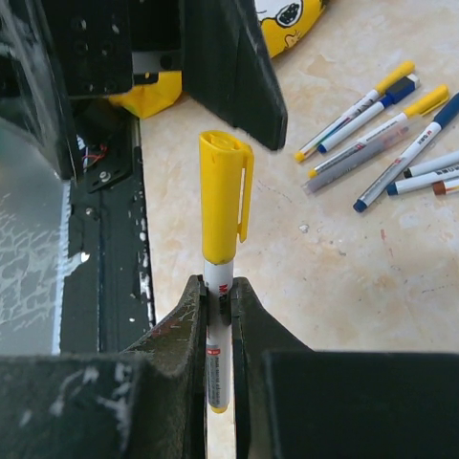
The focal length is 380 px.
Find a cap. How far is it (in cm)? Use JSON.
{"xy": [226, 157], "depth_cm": 9.4}
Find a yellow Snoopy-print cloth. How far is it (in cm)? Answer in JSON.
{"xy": [287, 19], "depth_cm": 42.3}
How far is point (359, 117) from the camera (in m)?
0.355
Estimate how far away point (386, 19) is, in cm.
40.6
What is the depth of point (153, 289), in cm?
38.3
